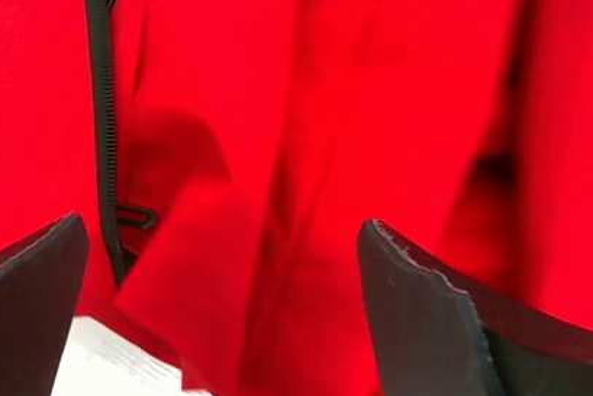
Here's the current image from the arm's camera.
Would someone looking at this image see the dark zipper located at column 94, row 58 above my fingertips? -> Yes.
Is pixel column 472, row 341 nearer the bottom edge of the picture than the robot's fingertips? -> Yes.
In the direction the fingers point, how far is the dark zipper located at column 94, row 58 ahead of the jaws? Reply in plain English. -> About 6.9 cm, forward only.
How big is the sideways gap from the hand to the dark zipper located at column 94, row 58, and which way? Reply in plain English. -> Close to 4.5 cm to the left.
